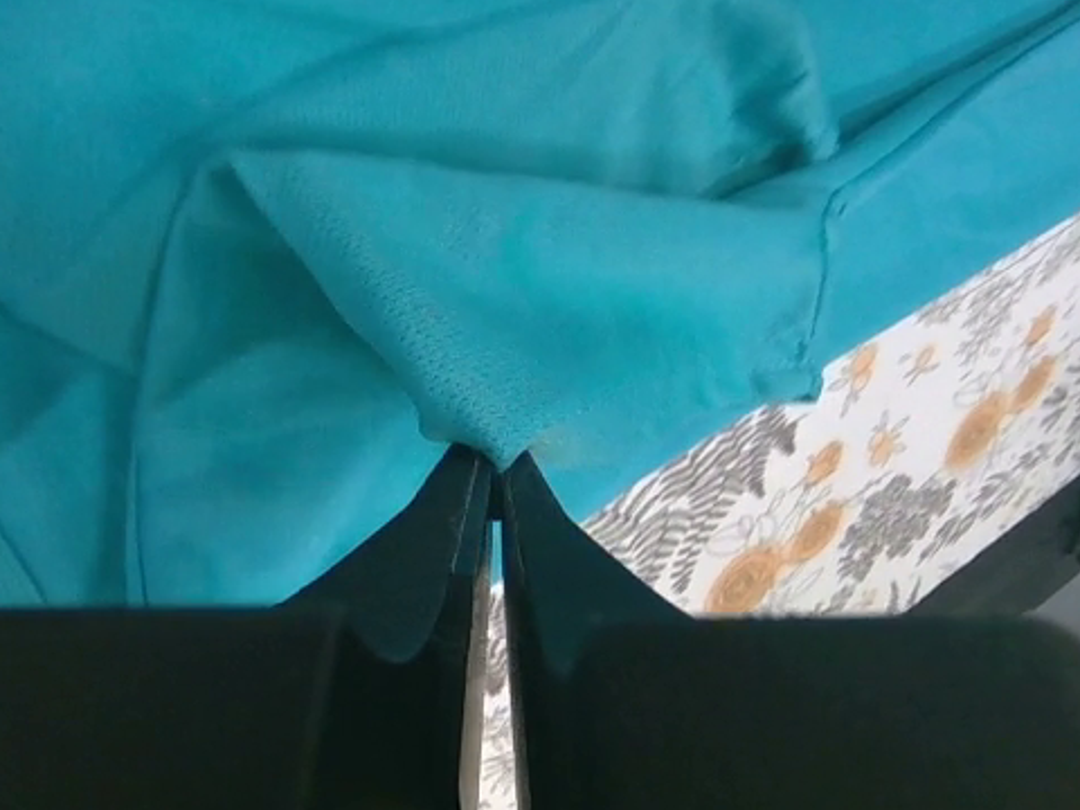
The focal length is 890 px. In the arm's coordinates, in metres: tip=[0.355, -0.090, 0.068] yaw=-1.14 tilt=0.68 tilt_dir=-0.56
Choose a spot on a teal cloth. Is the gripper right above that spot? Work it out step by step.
Teal cloth: pixel (262, 151)
Spot straight below the gripper: (371, 347)
Error right in the picture ~ -0.017 m
Error up in the picture ~ 0.044 m
Picture right, in the arm's axes = (cos(yaw), sin(yaw)) = (cos(-1.14), sin(-1.14)) = (0.418, -0.909)
Picture up, in the arm's axes = (-sin(yaw), cos(yaw)) = (0.909, 0.418)
Move = error right * picture right + error up * picture up = -0.017 * (0.418, -0.909) + 0.044 * (0.909, 0.418) = (0.033, 0.034) m
New position = tip + move = (0.355, -0.090) + (0.033, 0.034) = (0.388, -0.056) m
Distance to move = sqrt(0.033**2 + 0.034**2) = 0.047 m
Lined up (within 0.02 m)? 0.047 >= 0.02, so no
